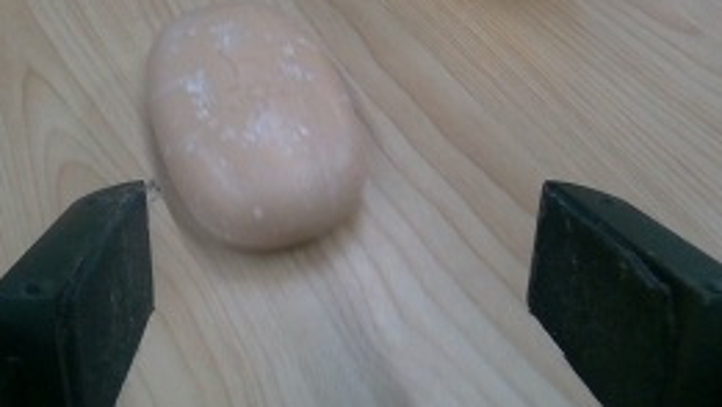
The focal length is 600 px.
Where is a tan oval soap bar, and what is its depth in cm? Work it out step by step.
Pixel: (253, 117)
Endpoints: (160, 155), (347, 93)
Span in the image = √((347 − 160)² + (155 − 93)²) = 197 px
Actual span ≈ 5.7 cm
Distance = focal length × actual span / span in the image = 600 × 5.7 / 197 = 17.4 cm
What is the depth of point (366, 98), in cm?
20.4
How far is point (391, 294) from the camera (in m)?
0.17
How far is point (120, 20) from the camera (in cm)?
22.8
